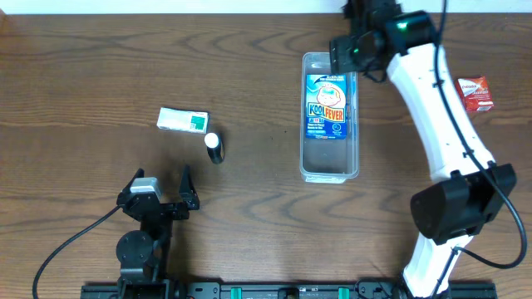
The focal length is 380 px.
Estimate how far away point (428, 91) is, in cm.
49.0
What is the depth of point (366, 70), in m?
0.701
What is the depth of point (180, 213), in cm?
70.3
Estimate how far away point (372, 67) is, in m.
0.702
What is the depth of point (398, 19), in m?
0.527
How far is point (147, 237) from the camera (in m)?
0.596
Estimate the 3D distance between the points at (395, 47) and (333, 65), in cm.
22.0
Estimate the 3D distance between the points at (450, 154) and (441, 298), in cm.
34.3
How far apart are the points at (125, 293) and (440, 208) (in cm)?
50.2
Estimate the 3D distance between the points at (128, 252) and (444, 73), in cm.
52.4
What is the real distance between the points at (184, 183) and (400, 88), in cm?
41.1
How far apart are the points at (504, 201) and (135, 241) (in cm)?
52.4
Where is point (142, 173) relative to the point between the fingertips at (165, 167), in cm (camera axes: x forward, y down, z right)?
0.4, 1.2, -4.6
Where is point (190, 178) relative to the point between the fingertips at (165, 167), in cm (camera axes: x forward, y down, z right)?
-1.0, 2.2, 5.4
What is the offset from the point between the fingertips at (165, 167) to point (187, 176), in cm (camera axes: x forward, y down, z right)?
-3.4, 1.6, 5.2
